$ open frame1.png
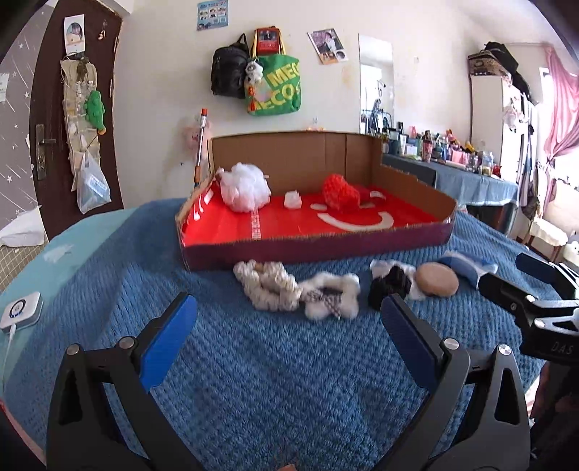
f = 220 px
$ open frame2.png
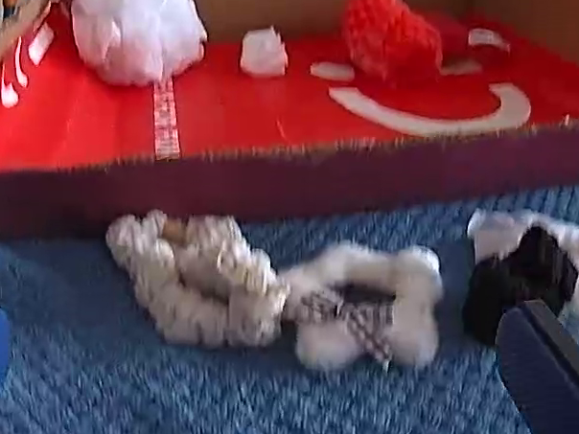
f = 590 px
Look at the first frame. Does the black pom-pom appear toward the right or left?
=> right
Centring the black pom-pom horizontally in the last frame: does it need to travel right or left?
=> left
